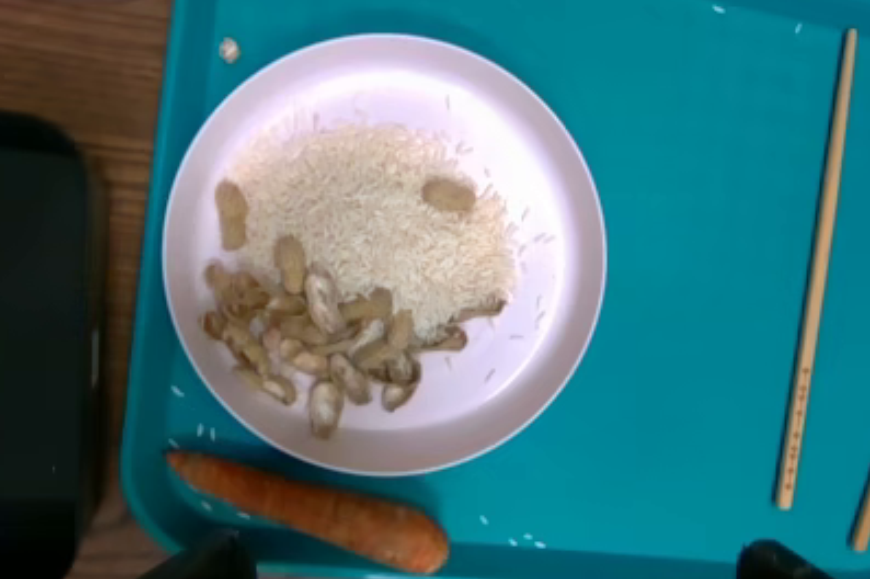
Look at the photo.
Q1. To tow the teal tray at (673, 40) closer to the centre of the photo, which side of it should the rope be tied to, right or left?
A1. Left

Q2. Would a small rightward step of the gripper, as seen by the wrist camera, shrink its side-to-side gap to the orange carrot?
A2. No

